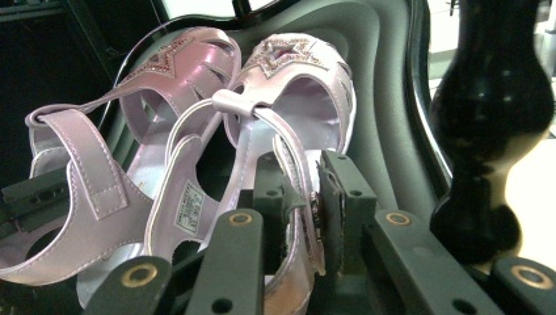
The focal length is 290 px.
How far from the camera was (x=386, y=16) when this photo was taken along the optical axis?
0.204m

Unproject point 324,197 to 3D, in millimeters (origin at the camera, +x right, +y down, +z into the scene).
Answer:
(14, 12, 86)

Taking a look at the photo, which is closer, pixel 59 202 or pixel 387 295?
pixel 387 295

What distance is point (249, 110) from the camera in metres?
0.098

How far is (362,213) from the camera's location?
0.072m

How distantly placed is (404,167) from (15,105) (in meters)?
1.304

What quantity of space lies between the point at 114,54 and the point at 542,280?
4.884 ft

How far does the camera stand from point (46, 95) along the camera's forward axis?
3.500 ft

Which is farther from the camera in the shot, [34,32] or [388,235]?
[34,32]

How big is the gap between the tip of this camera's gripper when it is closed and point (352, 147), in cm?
5.8

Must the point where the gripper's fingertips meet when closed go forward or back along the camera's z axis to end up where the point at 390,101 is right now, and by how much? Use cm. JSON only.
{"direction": "forward", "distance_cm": 5.3}

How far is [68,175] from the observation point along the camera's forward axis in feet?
0.362

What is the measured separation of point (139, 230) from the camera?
127mm

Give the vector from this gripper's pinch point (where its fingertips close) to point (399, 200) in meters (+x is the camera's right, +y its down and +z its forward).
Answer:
(0.050, 0.014, 0.024)

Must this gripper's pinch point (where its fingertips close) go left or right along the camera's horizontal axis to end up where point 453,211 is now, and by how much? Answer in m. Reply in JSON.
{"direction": "right", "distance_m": 0.021}

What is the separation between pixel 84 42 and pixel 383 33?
1.340m

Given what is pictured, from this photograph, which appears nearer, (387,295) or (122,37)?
(387,295)

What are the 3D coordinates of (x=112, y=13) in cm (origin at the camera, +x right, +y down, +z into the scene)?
(-70.6, -61.1, 120.8)

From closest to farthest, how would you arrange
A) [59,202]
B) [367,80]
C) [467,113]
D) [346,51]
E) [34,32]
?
1. [467,113]
2. [59,202]
3. [367,80]
4. [346,51]
5. [34,32]

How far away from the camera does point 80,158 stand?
11.2 centimetres

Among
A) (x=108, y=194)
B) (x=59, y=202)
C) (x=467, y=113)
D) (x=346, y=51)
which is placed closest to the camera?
(x=467, y=113)

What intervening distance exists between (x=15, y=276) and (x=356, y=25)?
239mm

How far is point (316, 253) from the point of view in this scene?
0.087 m

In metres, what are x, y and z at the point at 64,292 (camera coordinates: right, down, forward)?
(-0.132, 0.084, 0.175)

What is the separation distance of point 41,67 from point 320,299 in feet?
4.410

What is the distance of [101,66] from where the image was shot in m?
1.202

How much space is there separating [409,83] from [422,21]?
54 mm
